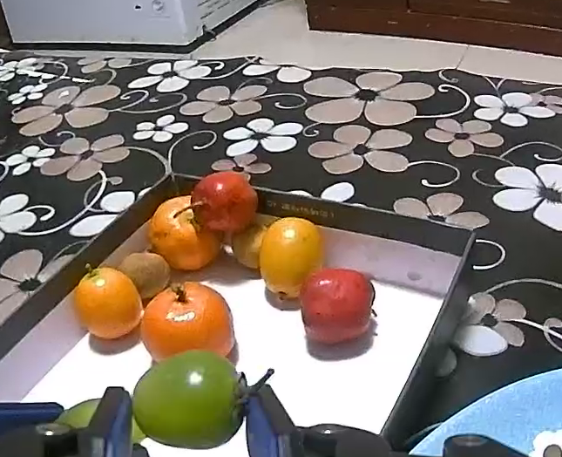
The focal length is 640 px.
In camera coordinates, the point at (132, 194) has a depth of 43 cm.
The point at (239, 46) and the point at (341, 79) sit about 145 cm from each other.
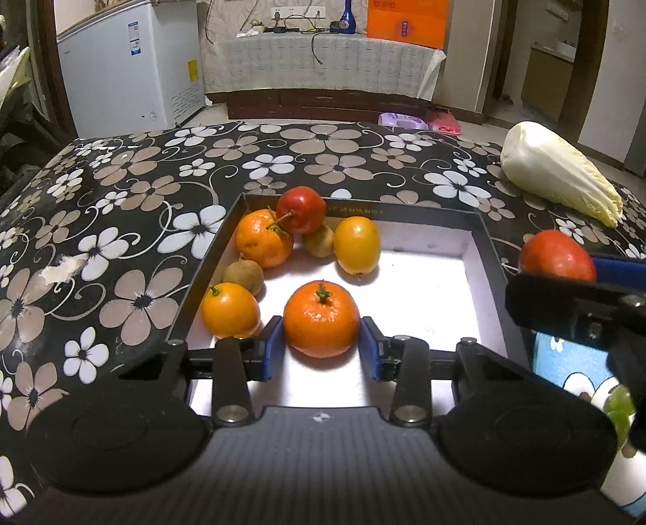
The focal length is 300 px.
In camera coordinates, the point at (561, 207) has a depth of 29 cm.
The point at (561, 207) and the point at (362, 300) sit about 31 cm from each other.
